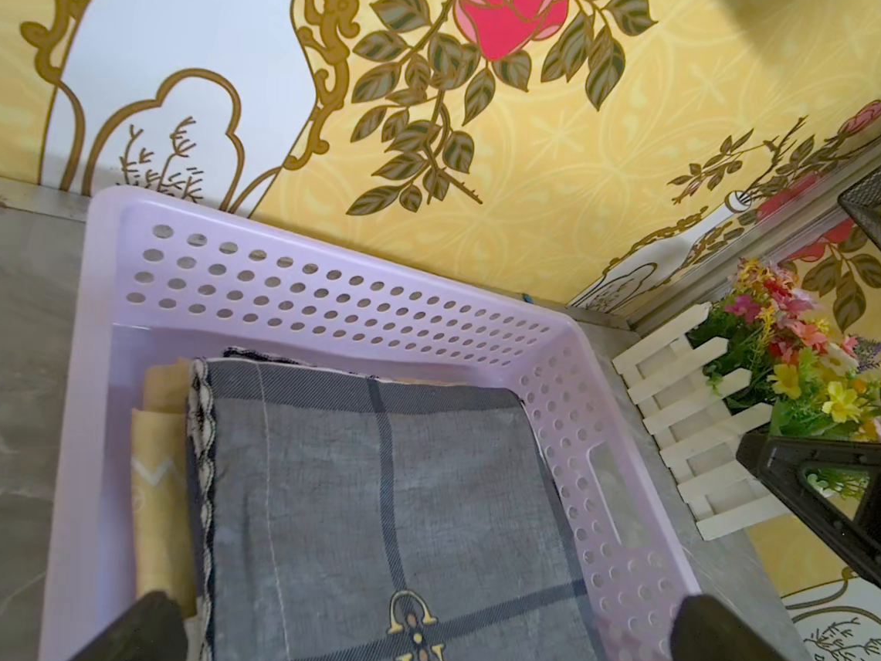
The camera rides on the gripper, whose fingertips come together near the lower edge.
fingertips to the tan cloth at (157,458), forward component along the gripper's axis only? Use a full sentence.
The forward offset of the tan cloth at (157,458) from the gripper's fingertips along the tool axis is 4.4 inches.
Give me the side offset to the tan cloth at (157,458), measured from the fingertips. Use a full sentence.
Lining my fingers up with the tan cloth at (157,458) takes a sideways move of 4.4 inches to the left.
